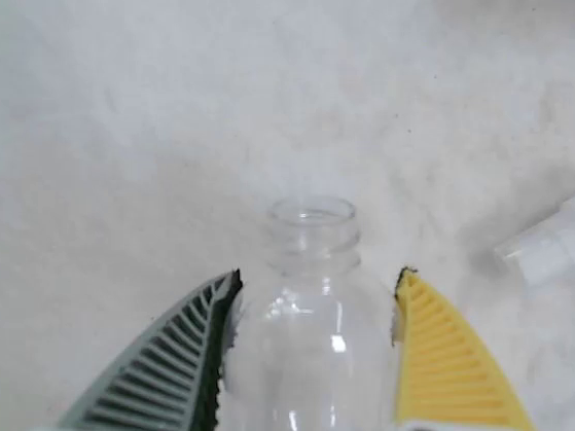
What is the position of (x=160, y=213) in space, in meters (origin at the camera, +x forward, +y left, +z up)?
(0.165, 0.045, 0.001)

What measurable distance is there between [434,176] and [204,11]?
3.72 inches

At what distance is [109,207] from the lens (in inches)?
6.59

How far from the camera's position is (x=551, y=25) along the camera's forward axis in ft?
0.463

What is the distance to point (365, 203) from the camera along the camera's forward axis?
0.154 m

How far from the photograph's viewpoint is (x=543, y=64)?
143 millimetres

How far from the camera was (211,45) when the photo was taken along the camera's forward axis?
0.521ft

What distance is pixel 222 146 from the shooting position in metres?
0.161

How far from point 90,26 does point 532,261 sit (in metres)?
0.166

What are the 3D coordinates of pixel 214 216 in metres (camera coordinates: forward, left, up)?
(0.162, 0.026, 0.000)

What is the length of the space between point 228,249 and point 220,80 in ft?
0.191

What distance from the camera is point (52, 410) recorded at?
6.89 inches

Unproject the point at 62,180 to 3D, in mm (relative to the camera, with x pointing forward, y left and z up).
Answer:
(169, 81, 13)

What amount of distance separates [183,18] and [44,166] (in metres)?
0.073

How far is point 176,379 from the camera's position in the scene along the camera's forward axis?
3.54 inches

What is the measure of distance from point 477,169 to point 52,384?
0.557 feet

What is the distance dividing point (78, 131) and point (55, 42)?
0.106 feet

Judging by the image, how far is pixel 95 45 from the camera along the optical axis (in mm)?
164
